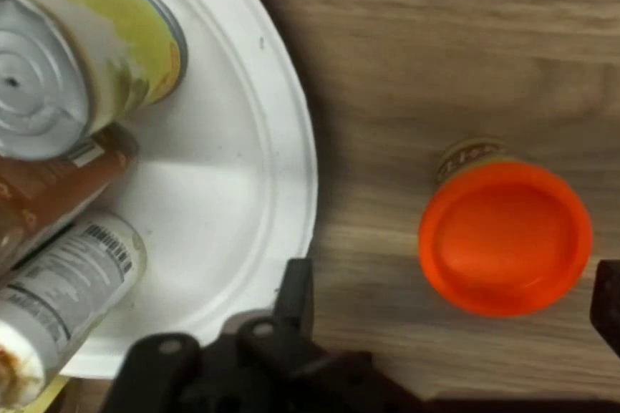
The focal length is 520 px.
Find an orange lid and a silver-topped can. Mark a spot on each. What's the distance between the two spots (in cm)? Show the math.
Orange lid: at (505, 236), depth ≈ 16.0 cm
Silver-topped can: at (56, 56), depth ≈ 13.5 cm
Difference in the image plane ≈ 13.2 cm
Depth difference = 16.0 - 13.5 = 2.5 cm
Straight-line distance = √(difference in the image plane² + depth difference²) = √(13.2² + 2.5²) = 13.4 cm
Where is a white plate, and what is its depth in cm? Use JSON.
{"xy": [215, 199], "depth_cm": 21.9}
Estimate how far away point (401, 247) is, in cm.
22.4
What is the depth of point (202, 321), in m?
0.229
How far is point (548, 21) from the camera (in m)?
0.182
